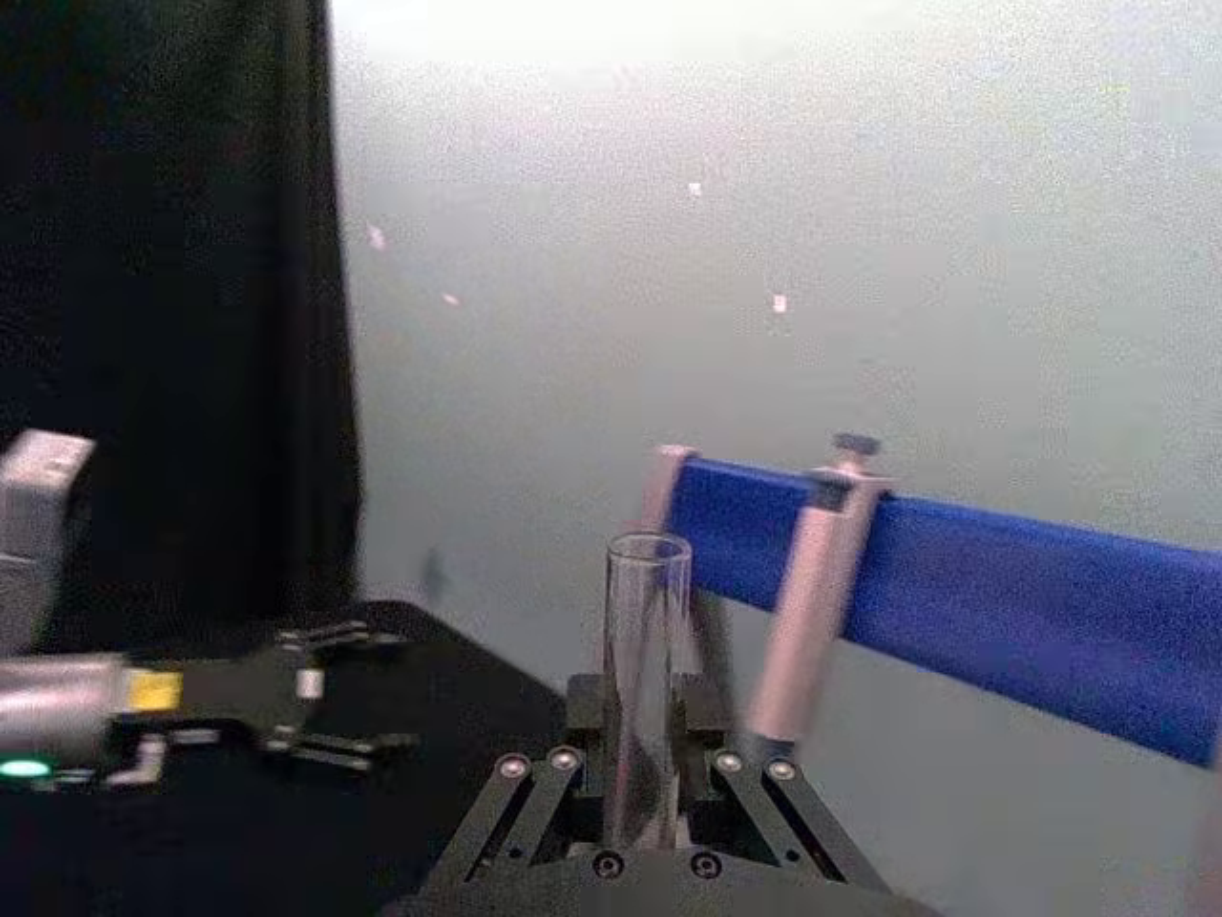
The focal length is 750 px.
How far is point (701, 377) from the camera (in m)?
0.55
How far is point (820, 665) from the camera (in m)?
0.32
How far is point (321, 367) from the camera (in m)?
0.98
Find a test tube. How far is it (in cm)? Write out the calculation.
Location: (646, 791)
Edges: (604, 688), (671, 692)
Span in pixels = sqrt((671 - 604)**2 + (692 - 688)**2) = 67 px
Actual span ~ 1.3 cm
Distance from the camera = focal length * actual span / span in pixels = 750 * 1.3 / 67 = 14.6 cm
